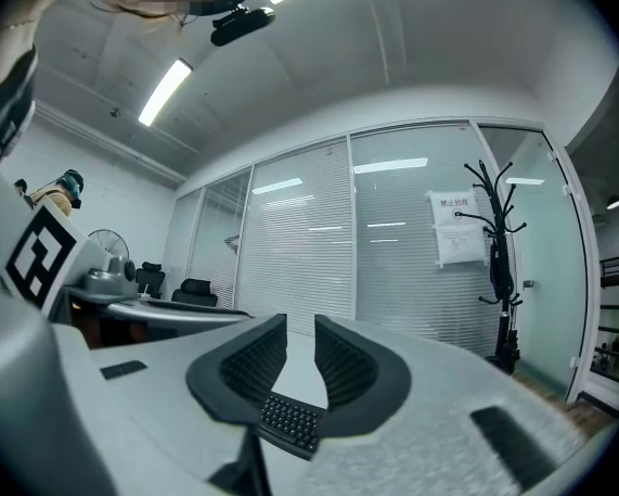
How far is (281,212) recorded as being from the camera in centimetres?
140.3

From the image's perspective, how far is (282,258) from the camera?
1.308 m

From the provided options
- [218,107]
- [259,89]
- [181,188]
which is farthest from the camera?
[181,188]

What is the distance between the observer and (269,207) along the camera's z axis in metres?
1.474

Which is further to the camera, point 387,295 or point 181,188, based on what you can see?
point 181,188

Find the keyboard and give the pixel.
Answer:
(289, 423)

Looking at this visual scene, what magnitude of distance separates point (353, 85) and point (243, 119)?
1849mm

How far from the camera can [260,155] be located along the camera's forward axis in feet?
5.491

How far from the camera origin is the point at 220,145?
223.8 cm

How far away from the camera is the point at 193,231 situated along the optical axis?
6.591 feet

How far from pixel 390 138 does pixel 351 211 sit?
71.9 centimetres

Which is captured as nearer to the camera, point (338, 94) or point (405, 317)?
point (405, 317)

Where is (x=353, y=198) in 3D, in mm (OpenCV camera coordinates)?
(328, -361, 1136)

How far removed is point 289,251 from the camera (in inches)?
50.90

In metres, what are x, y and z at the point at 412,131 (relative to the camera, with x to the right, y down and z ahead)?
(0.851, -0.912, 1.008)

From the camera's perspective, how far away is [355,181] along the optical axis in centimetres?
116.5

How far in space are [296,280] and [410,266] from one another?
0.788 m

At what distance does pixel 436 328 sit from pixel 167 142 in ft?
14.931
